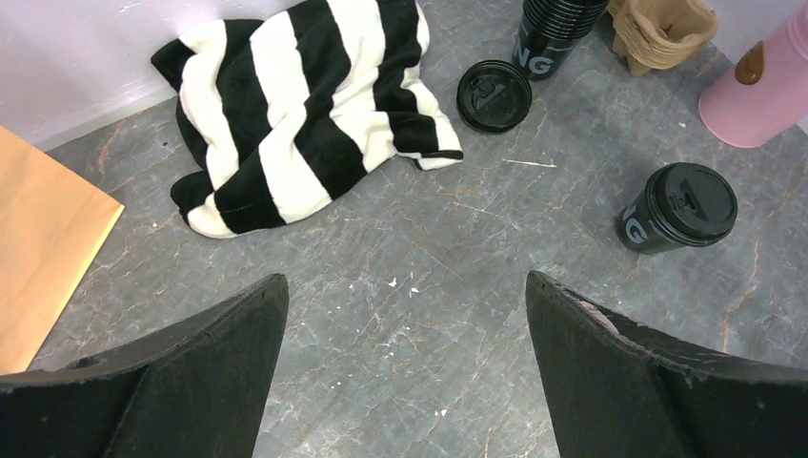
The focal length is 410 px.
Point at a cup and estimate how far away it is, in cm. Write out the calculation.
Pixel: (680, 215)
Edges: (669, 165), (681, 246)
Size in pixels = √((681 − 669)² + (246 − 165)²) = 82 px
Physical size ≈ 8.2 cm
Distance = focal length × physical size / size in pixels = 410 × 8.2 / 82 = 41.0 cm
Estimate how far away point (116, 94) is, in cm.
49.9
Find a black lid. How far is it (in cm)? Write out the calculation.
Pixel: (494, 94)
Edges: (468, 71), (519, 123)
Size in pixels = √((519 − 468)² + (123 − 71)²) = 73 px
Physical size ≈ 9.1 cm
Distance = focal length × physical size / size in pixels = 410 × 9.1 / 73 = 51.1 cm
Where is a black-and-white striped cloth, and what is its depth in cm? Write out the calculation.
Pixel: (307, 100)
Edges: (184, 141), (419, 75)
Size in pixels = √((419 − 184)² + (141 − 75)²) = 244 px
Physical size ≈ 29.3 cm
Distance = focal length × physical size / size in pixels = 410 × 29.3 / 244 = 49.2 cm
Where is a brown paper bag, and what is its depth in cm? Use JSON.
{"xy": [60, 215], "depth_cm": 38.7}
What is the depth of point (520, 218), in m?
0.497
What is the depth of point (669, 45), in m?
0.509
